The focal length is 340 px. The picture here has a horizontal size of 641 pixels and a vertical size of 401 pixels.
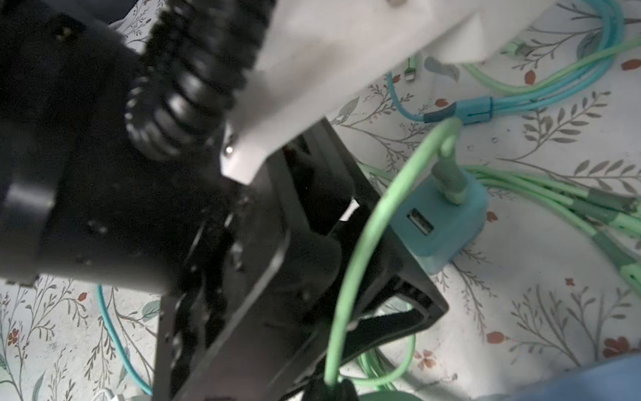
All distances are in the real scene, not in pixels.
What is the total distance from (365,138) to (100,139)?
196mm

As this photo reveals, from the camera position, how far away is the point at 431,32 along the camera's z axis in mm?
69

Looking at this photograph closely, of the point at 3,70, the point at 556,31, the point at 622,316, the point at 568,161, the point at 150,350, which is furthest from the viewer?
the point at 150,350

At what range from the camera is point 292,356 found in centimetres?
8.4

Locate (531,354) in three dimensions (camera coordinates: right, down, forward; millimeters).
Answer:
(103, 70, 160)

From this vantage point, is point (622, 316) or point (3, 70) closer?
point (3, 70)

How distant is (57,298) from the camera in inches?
13.29

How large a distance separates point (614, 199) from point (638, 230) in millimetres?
17

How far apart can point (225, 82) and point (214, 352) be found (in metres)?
0.051

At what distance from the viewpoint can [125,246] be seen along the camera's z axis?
77mm

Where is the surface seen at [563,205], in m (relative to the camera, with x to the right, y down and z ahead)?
(0.130, 0.002, 0.176)

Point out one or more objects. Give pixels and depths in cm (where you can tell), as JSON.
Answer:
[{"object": "green cable", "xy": [352, 265]}, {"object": "teal plug", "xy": [436, 229], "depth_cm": 14.4}]

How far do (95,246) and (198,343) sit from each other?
0.098ft

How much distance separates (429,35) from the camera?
0.069 metres

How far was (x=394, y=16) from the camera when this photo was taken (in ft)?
0.222

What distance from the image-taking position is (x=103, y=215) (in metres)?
0.072

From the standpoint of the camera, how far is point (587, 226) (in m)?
0.168
